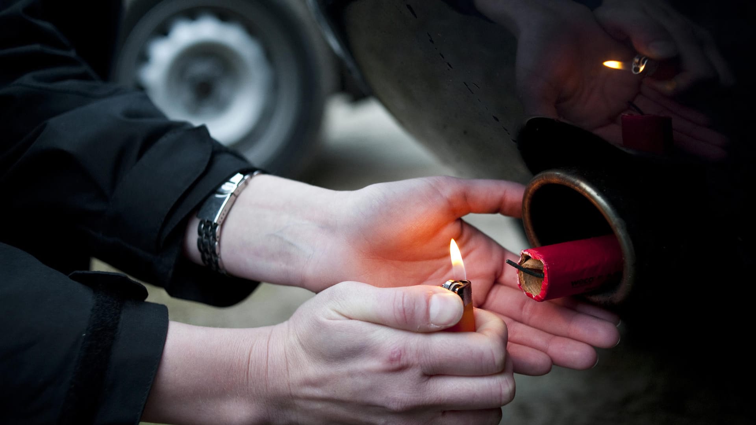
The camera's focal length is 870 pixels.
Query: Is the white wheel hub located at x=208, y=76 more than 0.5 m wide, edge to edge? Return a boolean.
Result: false
